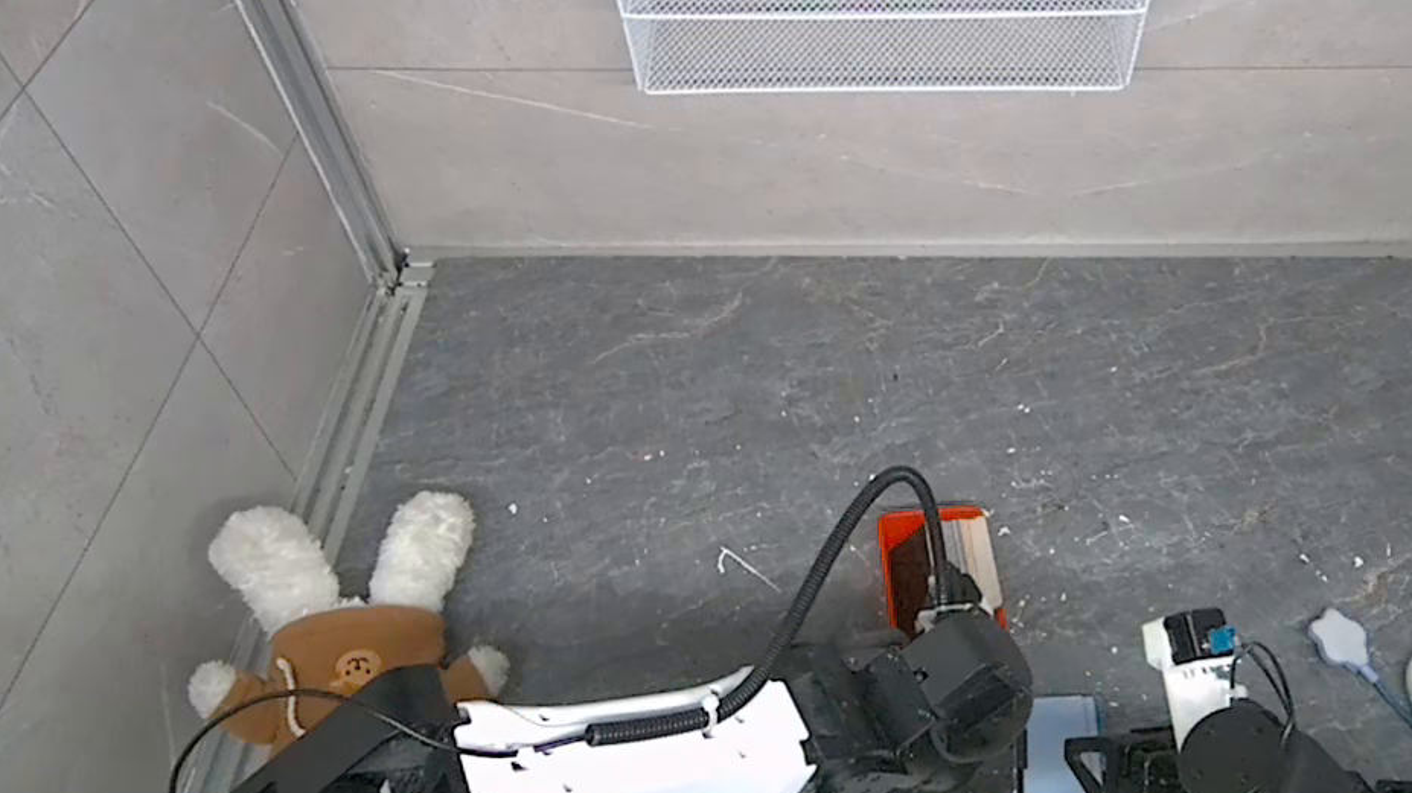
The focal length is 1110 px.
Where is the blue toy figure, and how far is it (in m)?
(1339, 640), 0.931 m
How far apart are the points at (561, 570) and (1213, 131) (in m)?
0.776
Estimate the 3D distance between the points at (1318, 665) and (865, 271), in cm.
59.6
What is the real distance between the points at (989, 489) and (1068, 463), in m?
0.083
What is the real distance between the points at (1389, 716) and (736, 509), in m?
0.581
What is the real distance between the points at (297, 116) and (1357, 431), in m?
1.081
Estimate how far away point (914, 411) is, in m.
1.100
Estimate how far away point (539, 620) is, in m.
0.958
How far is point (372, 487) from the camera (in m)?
1.044
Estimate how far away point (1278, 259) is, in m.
1.230
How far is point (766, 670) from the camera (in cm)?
58.2
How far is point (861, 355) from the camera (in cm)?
113.9
